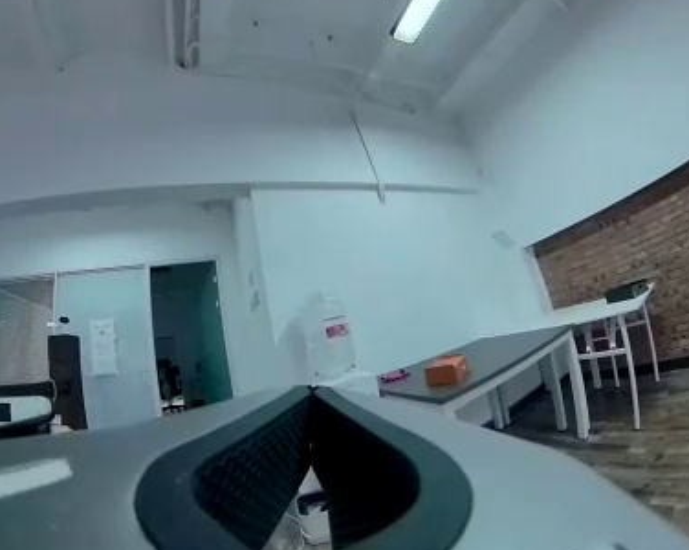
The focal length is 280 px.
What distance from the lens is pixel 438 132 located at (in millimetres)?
2504

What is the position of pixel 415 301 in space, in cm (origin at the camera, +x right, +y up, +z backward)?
(48.5, -18.4, -189.0)

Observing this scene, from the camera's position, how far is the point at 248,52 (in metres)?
1.712

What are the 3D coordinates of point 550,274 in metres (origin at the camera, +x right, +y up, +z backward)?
(1.864, -0.011, -2.225)

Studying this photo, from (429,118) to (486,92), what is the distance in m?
0.632

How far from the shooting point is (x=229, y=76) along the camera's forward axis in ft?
5.764

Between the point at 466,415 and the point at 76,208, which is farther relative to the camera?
the point at 466,415

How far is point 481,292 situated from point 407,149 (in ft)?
4.417

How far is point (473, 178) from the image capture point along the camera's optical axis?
8.180 ft

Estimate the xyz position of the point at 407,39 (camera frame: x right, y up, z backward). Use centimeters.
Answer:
(44.2, 151.8, -144.5)

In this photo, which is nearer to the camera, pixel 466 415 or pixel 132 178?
pixel 132 178

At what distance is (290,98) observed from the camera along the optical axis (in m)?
1.924

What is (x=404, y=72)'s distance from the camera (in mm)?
2074

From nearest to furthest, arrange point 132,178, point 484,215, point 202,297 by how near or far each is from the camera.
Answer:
1. point 132,178
2. point 484,215
3. point 202,297

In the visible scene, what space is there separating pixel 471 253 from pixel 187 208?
3175 mm

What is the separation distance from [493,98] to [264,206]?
239.5 centimetres

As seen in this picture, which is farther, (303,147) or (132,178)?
(303,147)

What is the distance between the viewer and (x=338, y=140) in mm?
1977

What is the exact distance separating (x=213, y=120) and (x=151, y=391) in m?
2.746

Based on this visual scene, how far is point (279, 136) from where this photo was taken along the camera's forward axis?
1781 mm

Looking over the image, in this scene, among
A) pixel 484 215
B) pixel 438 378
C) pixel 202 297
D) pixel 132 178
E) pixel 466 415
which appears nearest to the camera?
pixel 438 378

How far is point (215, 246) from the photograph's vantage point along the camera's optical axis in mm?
3088

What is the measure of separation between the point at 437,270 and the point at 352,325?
81.7cm
